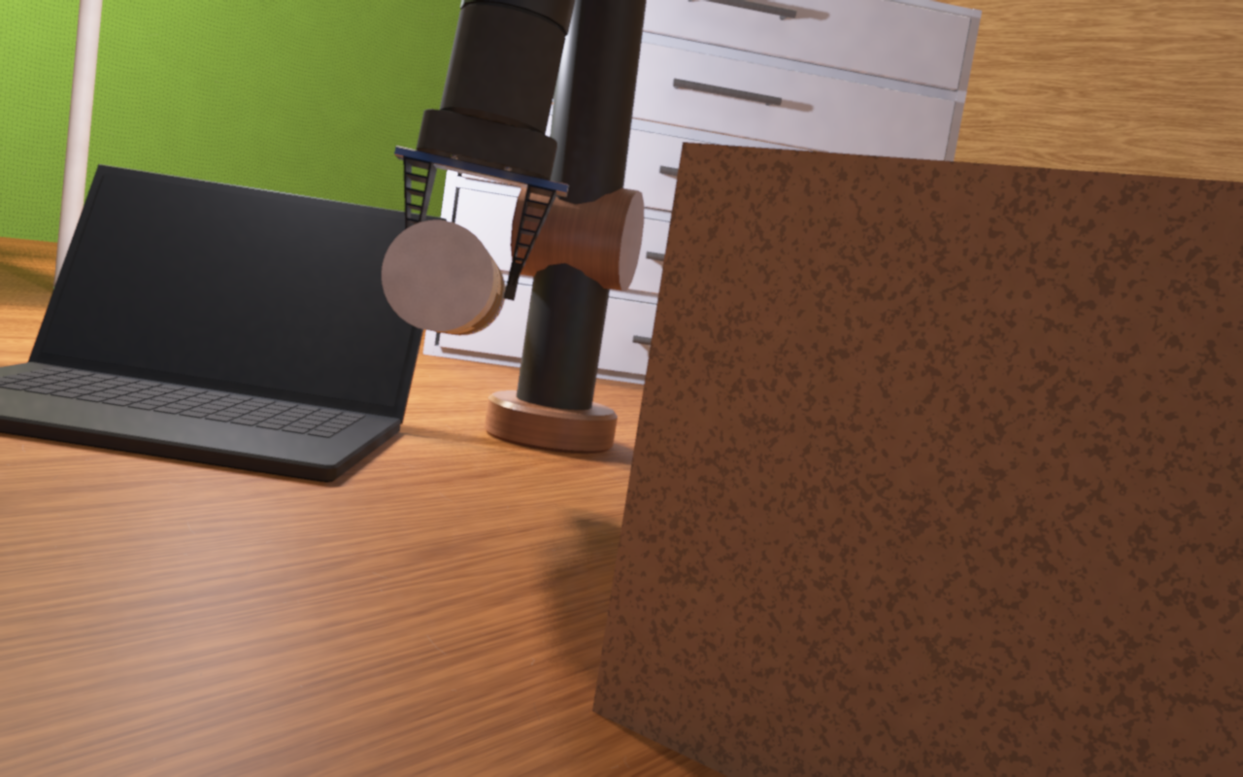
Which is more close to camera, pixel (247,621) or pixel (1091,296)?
Pixel (1091,296).
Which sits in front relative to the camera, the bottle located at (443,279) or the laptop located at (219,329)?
The bottle.
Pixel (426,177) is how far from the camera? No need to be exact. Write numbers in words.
Sixty-eight centimetres.
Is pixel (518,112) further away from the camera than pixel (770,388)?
Yes.
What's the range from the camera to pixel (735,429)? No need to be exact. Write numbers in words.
Thirty-eight centimetres.
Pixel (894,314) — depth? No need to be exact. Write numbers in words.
Thirty-four centimetres.
